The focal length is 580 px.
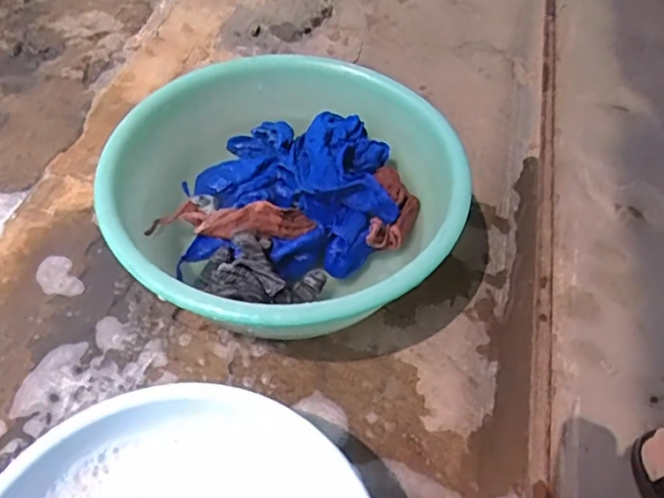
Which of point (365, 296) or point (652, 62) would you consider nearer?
point (365, 296)

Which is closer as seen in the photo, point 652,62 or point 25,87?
point 25,87

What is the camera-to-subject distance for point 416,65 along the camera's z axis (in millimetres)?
892

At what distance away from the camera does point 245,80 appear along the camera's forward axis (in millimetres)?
673

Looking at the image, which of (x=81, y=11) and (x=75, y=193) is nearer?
(x=75, y=193)

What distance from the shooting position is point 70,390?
1.813 ft

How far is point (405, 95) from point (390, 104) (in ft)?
0.069

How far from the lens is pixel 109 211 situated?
0.522 metres

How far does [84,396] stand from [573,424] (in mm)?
470

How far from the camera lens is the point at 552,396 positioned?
581mm

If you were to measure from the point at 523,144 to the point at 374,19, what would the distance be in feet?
1.112

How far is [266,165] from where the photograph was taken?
2.231ft

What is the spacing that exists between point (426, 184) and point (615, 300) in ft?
0.835

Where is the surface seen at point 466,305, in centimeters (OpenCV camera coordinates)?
(14.6, 6.1, 63.4)

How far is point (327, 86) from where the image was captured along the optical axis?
26.83 inches

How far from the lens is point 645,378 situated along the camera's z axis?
1.978 ft

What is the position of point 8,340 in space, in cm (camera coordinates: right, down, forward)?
(-32.1, 9.1, 58.0)

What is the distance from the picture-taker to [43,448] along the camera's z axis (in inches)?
16.34

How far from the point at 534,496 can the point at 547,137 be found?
482mm

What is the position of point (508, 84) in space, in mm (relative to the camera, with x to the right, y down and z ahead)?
(261, -244, 864)

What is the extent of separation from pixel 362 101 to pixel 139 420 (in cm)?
42.4

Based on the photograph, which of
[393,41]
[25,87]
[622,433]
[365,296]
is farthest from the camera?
[393,41]

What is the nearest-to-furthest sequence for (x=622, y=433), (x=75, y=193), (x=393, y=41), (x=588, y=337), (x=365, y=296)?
(x=365, y=296) < (x=622, y=433) < (x=588, y=337) < (x=75, y=193) < (x=393, y=41)
